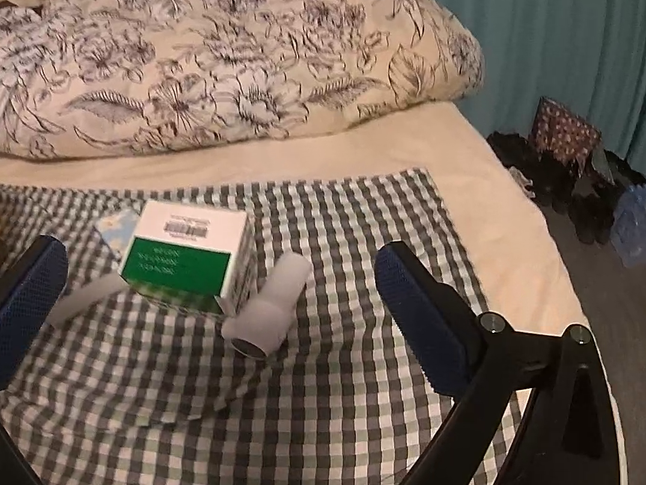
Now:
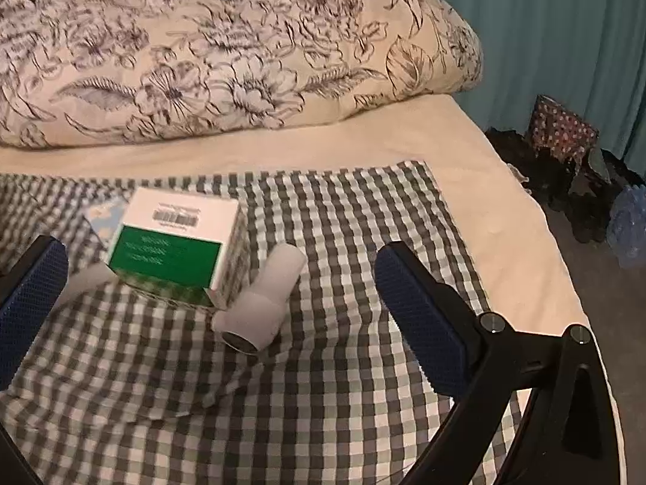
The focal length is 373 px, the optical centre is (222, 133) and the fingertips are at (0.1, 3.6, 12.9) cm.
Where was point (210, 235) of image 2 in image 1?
[220, 245]
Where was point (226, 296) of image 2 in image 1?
[235, 304]
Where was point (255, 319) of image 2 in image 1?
[263, 325]
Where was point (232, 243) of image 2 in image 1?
[241, 252]
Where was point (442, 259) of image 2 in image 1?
[443, 265]
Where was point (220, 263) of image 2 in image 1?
[229, 272]
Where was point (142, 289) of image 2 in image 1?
[153, 297]
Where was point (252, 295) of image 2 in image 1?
[259, 302]
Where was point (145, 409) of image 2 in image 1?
[158, 413]
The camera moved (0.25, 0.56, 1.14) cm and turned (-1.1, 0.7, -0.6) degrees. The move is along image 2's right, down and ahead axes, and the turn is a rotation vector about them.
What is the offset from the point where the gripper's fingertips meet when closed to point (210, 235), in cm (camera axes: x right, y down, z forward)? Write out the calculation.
Same point in image 1: (220, 245)
Lens distortion: small
With the camera's turn undone = (220, 245) rotated by (1.1, -0.7, 0.6) degrees = (214, 237)
Disparity in x = 214 - 210 = 4 px, too small to triangulate
Depth by eye ~ 27.0 cm
Right of the camera ~ -0.9 cm
Down from the camera ~ 7.6 cm
From the fingertips = (right, down, depth) - fingertips = (-0.9, 7.6, 27.0) - (0.1, 3.6, 12.9) = (-1.0, 4.0, 14.1) cm
Would the fingertips close on that exact spot? no
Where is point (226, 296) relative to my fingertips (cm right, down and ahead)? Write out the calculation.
Same point in image 1: (235, 304)
Lens distortion: too large to triangulate
Depth by eye ~ 27.2 cm
Right of the camera ~ 0.4 cm
Down from the camera ~ 12.8 cm
From the fingertips = (right, down, depth) - fingertips = (0.4, 12.8, 27.2) - (0.1, 3.6, 12.9) = (0.3, 9.2, 14.3) cm
Would the fingertips close on that exact spot? no
